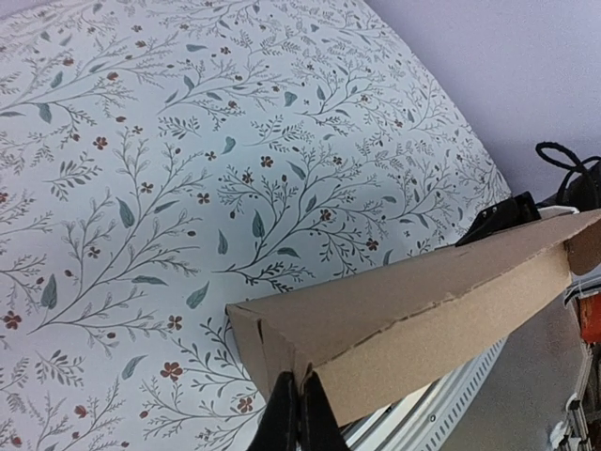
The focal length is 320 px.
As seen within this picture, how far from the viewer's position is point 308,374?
0.244ft

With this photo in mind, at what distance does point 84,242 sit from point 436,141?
1.909ft

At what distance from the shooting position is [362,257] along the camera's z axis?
0.389 meters

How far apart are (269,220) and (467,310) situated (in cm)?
24.1

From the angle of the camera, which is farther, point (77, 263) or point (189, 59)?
point (189, 59)

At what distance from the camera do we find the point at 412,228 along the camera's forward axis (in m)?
0.445

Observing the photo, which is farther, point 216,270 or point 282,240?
point 282,240

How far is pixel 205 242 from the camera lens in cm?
31.5

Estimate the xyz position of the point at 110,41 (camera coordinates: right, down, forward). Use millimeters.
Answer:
(-263, -252, 350)

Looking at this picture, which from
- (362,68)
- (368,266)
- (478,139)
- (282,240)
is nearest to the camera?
(282,240)

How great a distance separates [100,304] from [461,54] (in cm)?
84.7

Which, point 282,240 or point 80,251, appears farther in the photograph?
point 282,240

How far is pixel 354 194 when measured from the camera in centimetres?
42.1

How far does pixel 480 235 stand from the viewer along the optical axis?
29.9cm

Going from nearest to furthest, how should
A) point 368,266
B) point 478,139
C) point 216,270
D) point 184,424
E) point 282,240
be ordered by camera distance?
point 184,424 < point 216,270 < point 282,240 < point 368,266 < point 478,139

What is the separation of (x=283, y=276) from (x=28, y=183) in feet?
0.969

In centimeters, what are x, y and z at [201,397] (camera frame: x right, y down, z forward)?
(-8.9, 16.4, 25.7)

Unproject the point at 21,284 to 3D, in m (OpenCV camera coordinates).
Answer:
(-0.260, 0.060, 0.220)

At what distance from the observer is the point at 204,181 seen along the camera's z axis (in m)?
0.339

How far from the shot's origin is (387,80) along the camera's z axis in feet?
1.873

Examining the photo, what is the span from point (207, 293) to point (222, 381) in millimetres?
86

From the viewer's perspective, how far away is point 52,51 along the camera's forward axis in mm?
306

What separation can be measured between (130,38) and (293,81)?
25.5cm
